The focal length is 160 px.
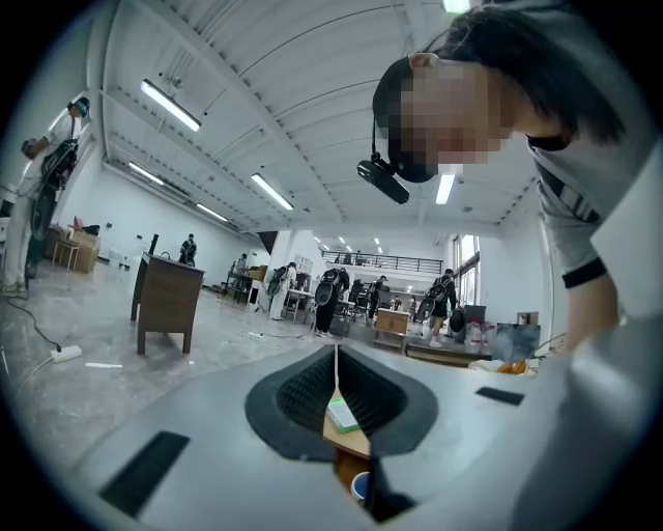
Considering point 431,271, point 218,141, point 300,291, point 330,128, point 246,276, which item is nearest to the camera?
point 330,128

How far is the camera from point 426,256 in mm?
5585

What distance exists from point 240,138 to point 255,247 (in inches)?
165.10

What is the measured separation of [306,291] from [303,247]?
1928 mm

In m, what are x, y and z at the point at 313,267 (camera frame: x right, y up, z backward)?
(-0.752, -0.041, -6.059)

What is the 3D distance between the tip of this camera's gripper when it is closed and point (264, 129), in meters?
2.585

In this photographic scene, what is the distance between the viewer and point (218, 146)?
207.3 centimetres

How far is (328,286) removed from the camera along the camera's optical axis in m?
2.923

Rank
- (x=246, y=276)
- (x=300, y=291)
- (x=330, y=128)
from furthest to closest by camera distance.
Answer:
(x=246, y=276)
(x=300, y=291)
(x=330, y=128)

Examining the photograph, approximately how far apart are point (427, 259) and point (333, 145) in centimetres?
533.1

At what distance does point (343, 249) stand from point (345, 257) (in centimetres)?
37.3

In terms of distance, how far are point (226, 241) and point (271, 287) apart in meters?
3.344

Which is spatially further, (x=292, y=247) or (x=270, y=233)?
(x=270, y=233)

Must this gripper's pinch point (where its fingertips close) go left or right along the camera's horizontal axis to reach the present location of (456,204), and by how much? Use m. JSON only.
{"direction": "right", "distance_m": 2.403}

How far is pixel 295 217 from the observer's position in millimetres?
4532

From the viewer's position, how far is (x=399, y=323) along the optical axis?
266.1 centimetres

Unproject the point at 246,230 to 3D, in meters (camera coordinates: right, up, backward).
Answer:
(-3.150, 1.287, -5.171)

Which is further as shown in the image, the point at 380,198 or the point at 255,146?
the point at 380,198

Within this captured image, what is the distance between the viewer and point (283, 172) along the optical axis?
107.31 inches

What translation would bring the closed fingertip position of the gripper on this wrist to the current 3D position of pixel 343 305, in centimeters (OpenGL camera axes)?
(22.0, -77.4, -308.5)

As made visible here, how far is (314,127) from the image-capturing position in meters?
1.703

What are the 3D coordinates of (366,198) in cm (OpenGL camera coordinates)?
(70.5, 141.5, -306.9)

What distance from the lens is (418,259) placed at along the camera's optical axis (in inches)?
221.59

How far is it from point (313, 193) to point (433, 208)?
2596mm

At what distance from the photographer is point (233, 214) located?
15.267 feet

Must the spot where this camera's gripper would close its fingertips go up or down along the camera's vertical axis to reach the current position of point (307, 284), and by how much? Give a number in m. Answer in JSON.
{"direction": "down", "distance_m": 0.457}

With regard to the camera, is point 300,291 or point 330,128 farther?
point 300,291
